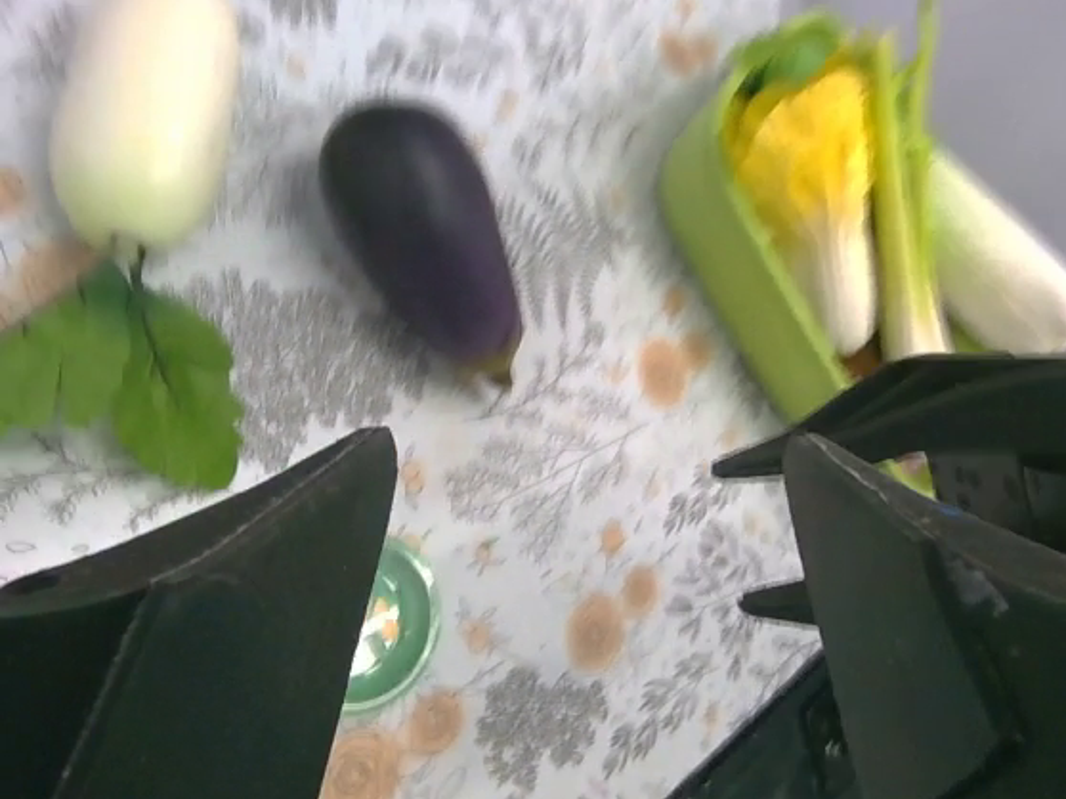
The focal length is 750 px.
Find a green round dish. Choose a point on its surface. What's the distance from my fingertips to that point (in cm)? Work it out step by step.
Where the fingertips would meet: at (589, 449), depth ≈ 14.9 cm
Green round dish: at (396, 639), depth ≈ 34.3 cm
Ahead = object depth − fingertip depth = 34.3 − 14.9 = 19.4 cm
Right of the fingertips ≈ -9.1 cm
Down from the fingertips ≈ 11.1 cm
Distance = √(ahead² + right² + down²) = √(19.4² + (-9.1)² + 11.1²) = 24.1 cm
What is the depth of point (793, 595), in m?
0.24
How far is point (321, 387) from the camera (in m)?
0.35
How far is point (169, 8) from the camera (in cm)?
28.3
